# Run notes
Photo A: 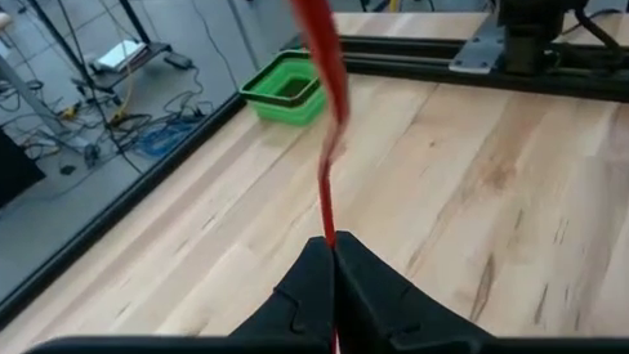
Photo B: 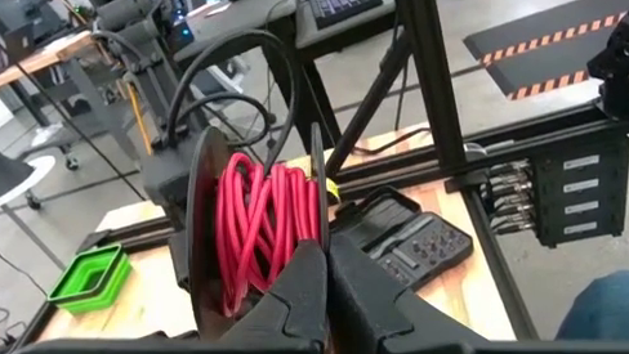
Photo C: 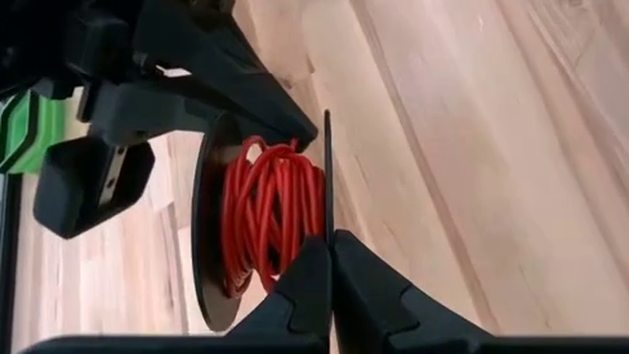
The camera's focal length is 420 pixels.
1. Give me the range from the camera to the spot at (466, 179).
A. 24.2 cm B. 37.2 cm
A.
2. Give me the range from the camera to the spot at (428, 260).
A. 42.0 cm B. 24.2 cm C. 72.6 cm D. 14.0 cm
B.
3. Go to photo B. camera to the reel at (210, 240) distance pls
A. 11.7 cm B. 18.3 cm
A.
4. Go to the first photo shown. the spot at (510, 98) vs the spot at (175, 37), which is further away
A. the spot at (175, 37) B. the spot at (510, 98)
A.
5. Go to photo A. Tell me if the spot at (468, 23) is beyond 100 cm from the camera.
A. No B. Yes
A.
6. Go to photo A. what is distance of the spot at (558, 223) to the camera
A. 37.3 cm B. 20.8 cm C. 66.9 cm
A.
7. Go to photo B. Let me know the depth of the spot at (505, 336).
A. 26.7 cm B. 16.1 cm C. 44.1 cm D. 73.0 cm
C.
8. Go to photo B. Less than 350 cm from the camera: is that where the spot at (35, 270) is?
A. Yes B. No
A.
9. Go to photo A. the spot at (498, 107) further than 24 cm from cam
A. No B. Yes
B.
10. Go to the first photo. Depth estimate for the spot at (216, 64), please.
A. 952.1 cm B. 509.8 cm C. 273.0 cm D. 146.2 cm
C.
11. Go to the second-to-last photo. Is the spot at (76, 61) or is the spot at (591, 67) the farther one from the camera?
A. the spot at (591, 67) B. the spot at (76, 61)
B.
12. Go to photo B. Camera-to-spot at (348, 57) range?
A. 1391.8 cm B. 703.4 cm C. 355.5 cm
C.
